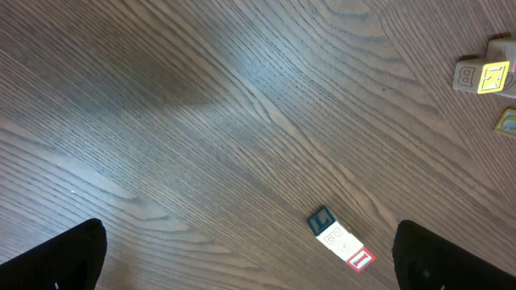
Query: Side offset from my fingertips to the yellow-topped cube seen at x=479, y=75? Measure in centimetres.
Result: Right 23.0 cm
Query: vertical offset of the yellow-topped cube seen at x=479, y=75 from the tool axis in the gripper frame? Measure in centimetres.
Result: Up 1.0 cm
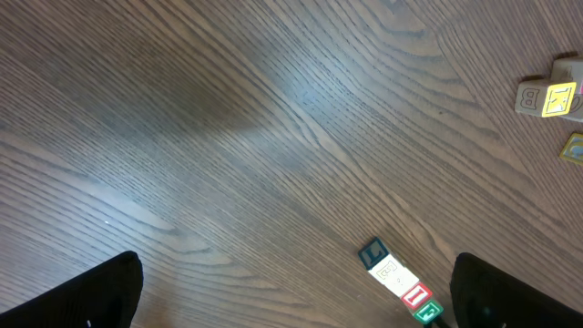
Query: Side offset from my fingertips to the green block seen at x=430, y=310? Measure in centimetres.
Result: Right 16.4 cm
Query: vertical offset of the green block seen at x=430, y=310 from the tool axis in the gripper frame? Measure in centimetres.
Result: Down 23.8 cm
